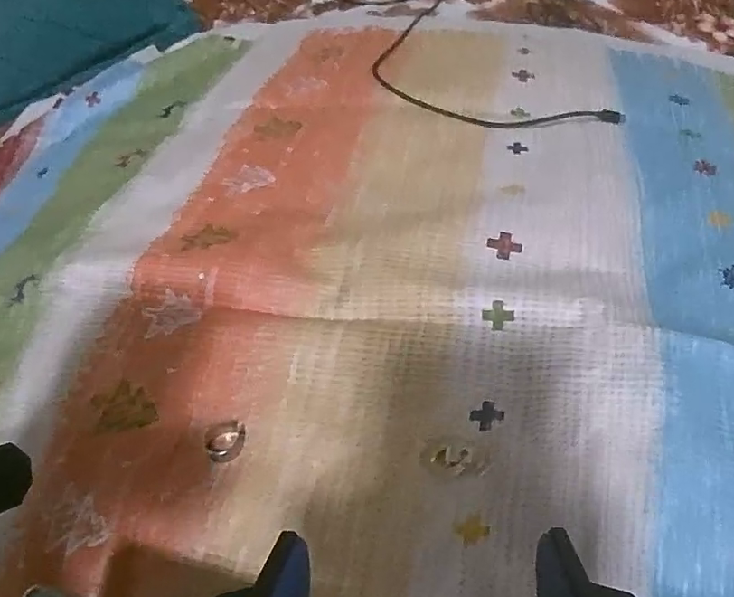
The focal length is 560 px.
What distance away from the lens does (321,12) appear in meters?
0.638

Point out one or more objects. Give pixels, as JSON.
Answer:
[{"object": "clear ring", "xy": [226, 441]}]

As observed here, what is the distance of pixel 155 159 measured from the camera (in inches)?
17.75

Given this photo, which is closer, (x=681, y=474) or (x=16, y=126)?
(x=681, y=474)

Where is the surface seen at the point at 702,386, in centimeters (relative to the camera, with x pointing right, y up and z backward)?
(16.1, -3.7, -23.1)

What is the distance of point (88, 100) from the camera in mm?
560

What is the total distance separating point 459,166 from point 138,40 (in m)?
0.533

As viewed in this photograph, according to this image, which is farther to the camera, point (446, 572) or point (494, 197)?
point (494, 197)

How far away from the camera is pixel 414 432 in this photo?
251 millimetres

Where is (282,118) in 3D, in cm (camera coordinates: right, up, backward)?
(-7.4, 15.6, -45.7)

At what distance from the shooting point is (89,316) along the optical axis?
33.2 cm

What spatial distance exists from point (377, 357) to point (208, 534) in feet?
0.394

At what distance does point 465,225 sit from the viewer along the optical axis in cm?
33.6

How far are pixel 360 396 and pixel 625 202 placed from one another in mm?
216

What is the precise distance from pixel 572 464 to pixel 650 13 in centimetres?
61.1

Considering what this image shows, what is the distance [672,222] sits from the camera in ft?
1.046

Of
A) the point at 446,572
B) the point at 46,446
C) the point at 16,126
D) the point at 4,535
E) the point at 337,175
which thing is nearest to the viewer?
the point at 446,572

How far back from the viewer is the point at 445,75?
475 mm
